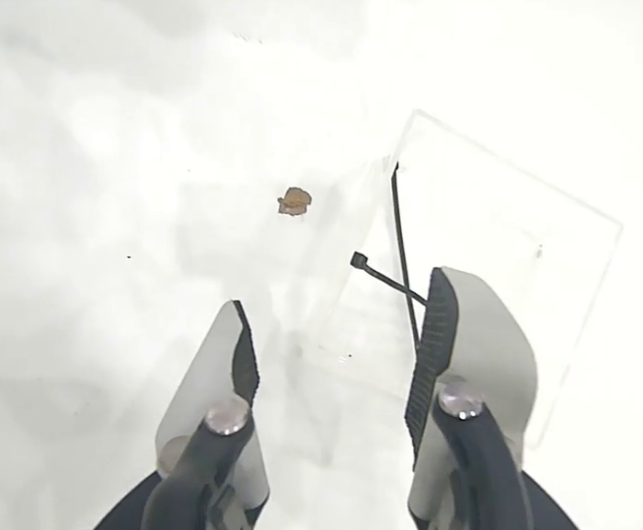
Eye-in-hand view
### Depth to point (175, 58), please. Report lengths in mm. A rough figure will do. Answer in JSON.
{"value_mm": 183}

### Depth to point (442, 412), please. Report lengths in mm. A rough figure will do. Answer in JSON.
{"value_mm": 81}

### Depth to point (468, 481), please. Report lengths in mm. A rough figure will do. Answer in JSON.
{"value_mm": 69}

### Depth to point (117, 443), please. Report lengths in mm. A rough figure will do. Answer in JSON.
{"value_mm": 177}

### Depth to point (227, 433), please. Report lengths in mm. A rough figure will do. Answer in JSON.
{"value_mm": 81}

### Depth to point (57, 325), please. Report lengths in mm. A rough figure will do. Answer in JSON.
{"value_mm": 175}

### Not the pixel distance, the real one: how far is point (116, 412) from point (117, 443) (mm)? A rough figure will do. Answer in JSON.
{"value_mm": 12}

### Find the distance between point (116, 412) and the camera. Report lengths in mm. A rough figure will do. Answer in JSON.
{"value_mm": 177}

